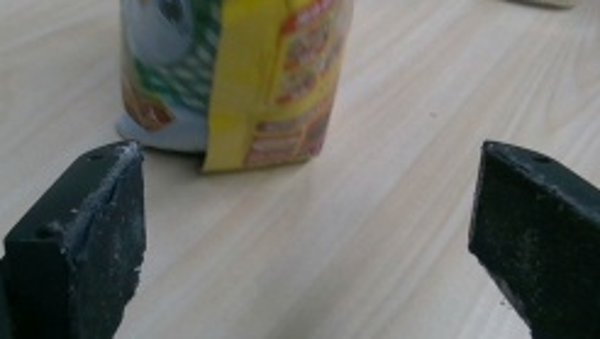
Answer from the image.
the spot at pixel [474, 242] observed depth (centimetres): 11.1
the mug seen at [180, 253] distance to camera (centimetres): no mug visible
true distance the spot at pixel [140, 76] to the pouch seen at [235, 8] (centimetres): 5.0
